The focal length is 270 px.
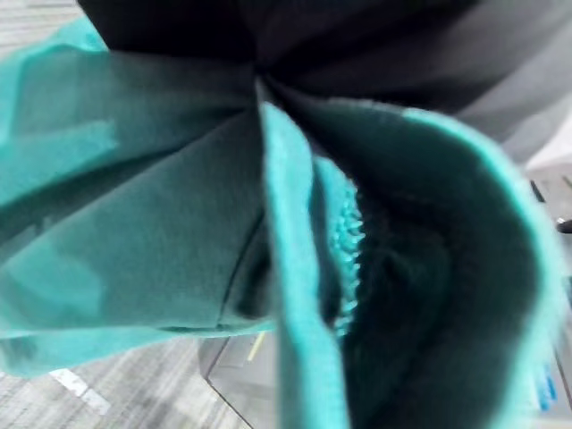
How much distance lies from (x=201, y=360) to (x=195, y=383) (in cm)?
4.7

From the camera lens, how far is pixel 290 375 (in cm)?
3.7

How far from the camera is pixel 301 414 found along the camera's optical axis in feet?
0.11

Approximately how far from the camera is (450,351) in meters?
0.04

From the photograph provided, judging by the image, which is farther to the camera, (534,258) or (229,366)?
(229,366)

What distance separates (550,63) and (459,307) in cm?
4.4

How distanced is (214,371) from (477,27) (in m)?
0.73

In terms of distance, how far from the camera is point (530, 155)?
0.06 meters

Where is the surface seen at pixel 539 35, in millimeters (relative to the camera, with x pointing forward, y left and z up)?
(39, -36, 27)

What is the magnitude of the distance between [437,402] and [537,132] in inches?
2.37

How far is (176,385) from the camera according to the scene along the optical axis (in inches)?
23.02

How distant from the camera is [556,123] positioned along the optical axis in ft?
0.20

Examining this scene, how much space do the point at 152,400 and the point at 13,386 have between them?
227 millimetres

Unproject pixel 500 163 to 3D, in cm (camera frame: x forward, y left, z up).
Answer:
(4.0, -3.1, 0.9)

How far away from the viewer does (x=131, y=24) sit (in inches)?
3.07

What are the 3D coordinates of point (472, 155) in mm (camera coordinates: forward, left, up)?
(41, -28, 10)

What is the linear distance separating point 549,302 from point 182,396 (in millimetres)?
717

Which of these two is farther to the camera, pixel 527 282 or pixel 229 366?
pixel 229 366

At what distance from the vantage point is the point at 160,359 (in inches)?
22.69

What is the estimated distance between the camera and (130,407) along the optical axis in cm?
51.9
